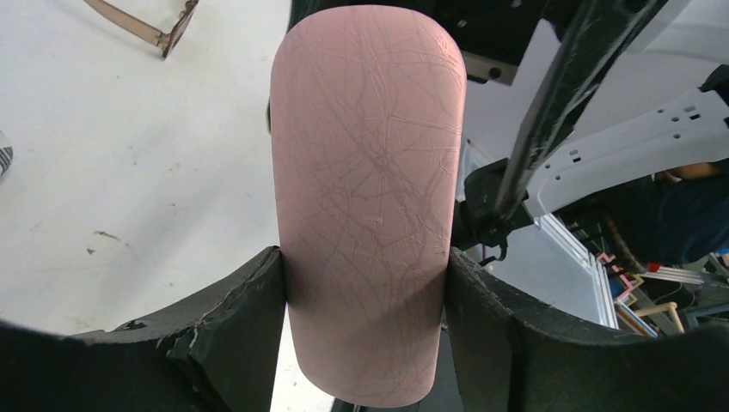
From this vantage point, how far off is pixel x=395, y=175? Use a full sentence.
=> The camera depth at pixel x=395, y=175 is 11.2 cm.
Give the depth of pixel x=335, y=353 relative to the camera. Use a full sentence.
=> From the look of it, pixel x=335, y=353 is 12.8 cm from the camera.
What depth does the camera see pixel x=260, y=130 at? Use a full sentence.
=> The z-distance from the camera to pixel x=260, y=130 is 43.8 cm.
